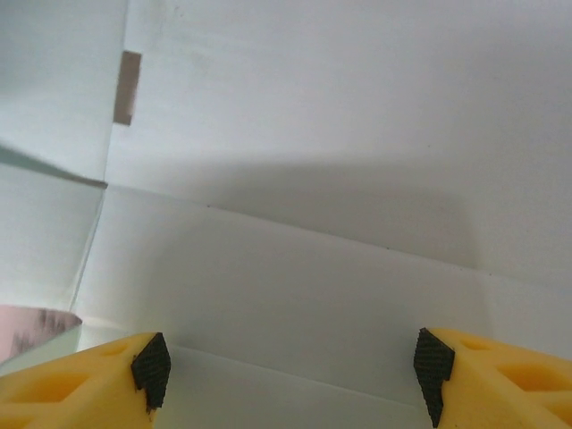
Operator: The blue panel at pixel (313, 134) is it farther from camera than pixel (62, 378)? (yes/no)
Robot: yes
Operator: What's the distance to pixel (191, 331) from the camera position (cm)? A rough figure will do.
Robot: The camera is 10 cm from pixel (191, 331).
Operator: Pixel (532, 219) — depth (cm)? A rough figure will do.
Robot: Looks like 10 cm.
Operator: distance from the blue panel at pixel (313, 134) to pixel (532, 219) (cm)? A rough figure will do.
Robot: About 7 cm.
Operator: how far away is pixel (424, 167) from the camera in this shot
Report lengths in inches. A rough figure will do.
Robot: The camera is 4 in from pixel (424, 167).
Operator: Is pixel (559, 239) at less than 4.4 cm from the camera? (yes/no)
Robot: no
